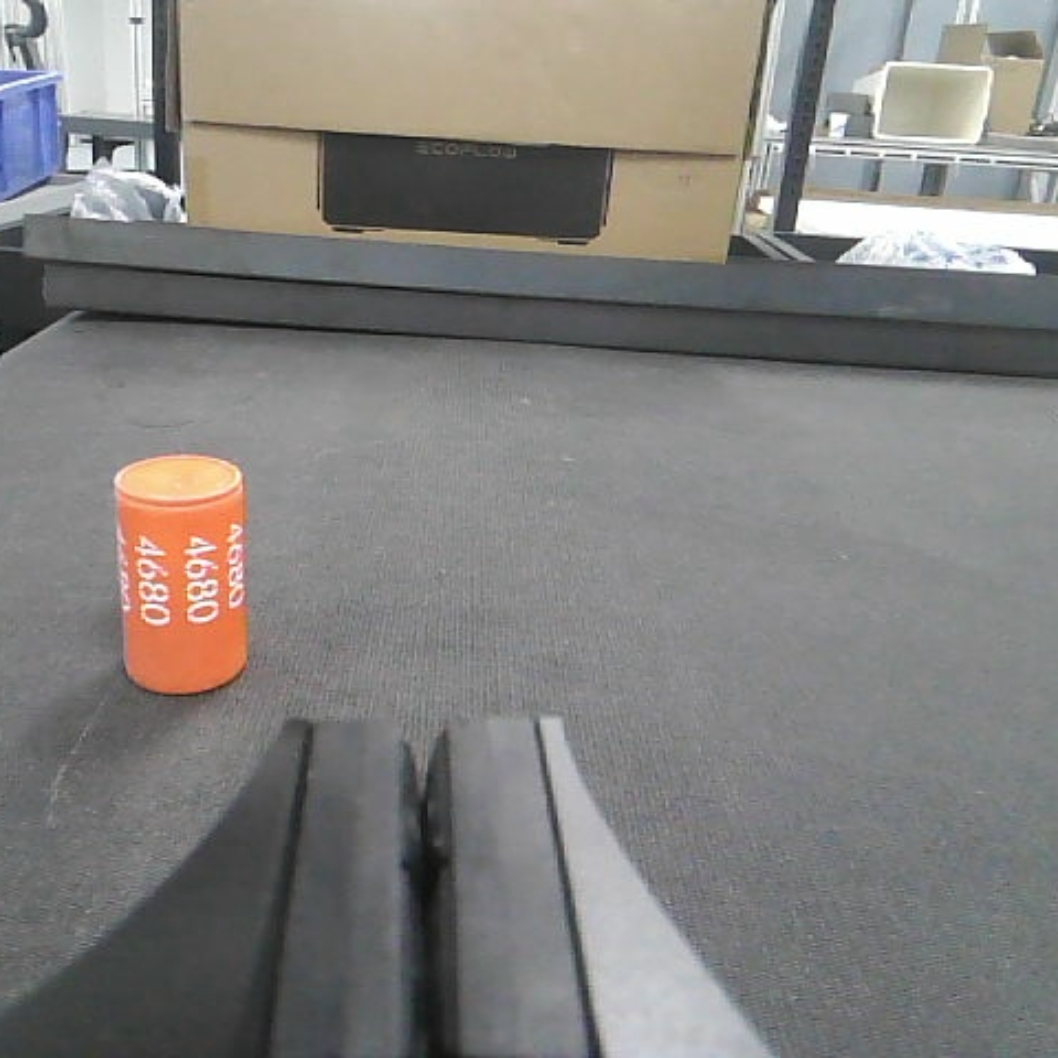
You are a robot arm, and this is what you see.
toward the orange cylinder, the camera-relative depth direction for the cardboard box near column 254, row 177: closer
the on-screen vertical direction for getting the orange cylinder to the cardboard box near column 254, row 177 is up
